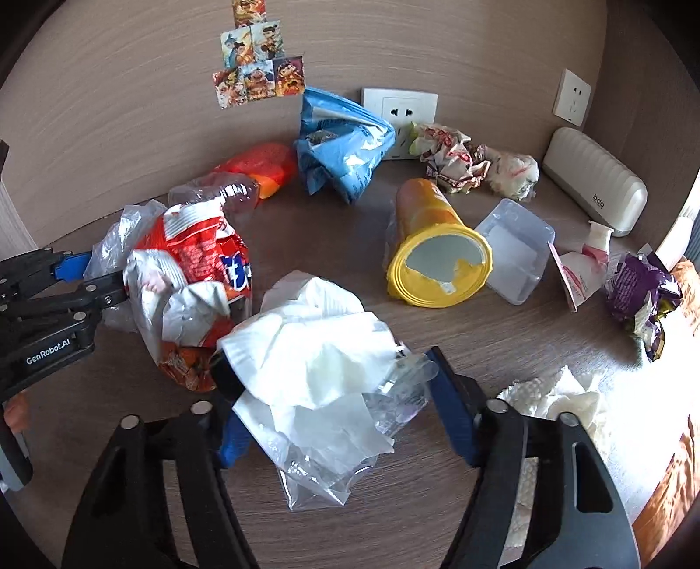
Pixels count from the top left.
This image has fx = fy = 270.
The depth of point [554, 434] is two inches.
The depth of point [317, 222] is eight inches.
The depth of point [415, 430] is four inches.
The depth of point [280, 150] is eight inches.
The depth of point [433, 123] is ten inches.
